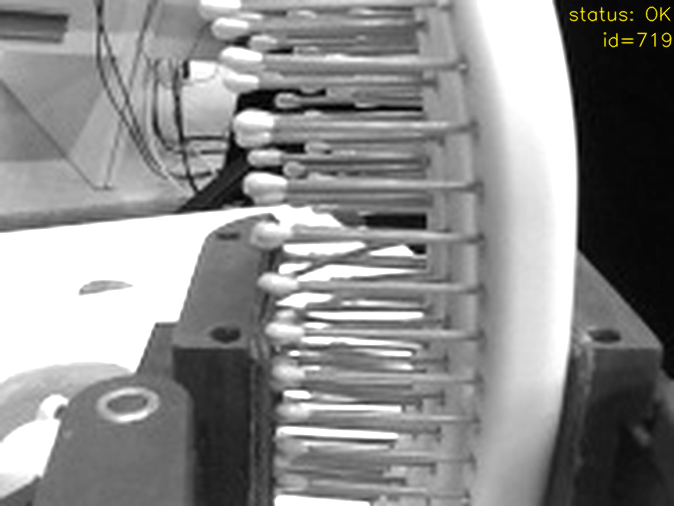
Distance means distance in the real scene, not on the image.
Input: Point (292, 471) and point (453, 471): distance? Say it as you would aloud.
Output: Two centimetres
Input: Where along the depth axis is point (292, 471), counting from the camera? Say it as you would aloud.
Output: Nine centimetres
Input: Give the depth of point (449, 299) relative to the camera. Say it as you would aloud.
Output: Eight centimetres
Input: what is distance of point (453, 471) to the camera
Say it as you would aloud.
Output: Eight centimetres
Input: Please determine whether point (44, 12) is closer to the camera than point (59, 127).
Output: Yes
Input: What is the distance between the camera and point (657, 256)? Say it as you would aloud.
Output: One hundred twenty-three centimetres
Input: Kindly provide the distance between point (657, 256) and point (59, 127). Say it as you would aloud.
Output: One hundred thirty-three centimetres
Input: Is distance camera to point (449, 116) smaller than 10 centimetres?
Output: Yes
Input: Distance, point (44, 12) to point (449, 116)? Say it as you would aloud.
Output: One hundred fifty-three centimetres
